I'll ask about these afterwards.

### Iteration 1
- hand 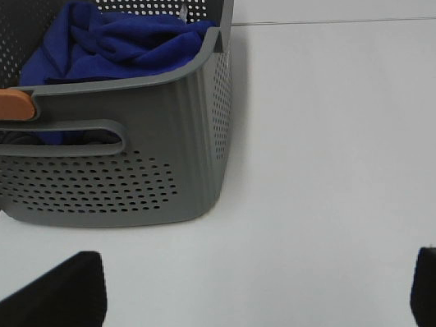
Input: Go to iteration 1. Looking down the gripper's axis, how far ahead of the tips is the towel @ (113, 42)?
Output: 41.3 cm

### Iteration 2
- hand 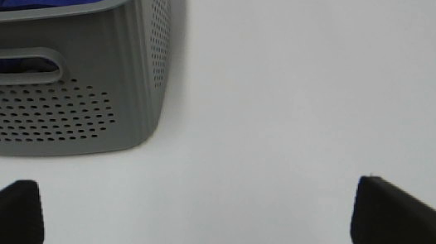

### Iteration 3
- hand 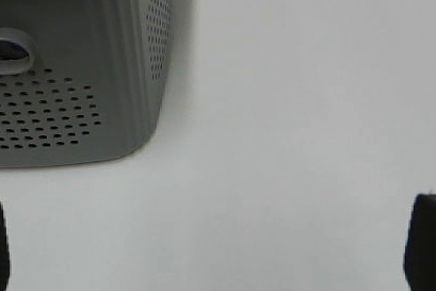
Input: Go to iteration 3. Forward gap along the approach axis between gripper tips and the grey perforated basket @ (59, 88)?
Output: 22.8 cm

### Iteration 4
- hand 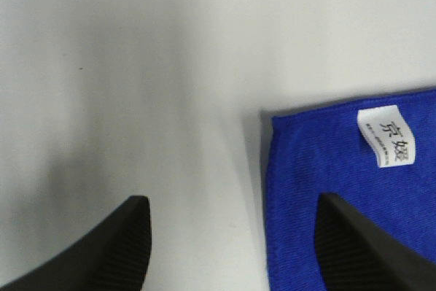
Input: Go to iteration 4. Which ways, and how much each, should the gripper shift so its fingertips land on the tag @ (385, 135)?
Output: Right 8.1 cm, up 0.1 cm, forward 7.1 cm
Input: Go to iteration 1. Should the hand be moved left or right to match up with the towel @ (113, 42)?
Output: Left
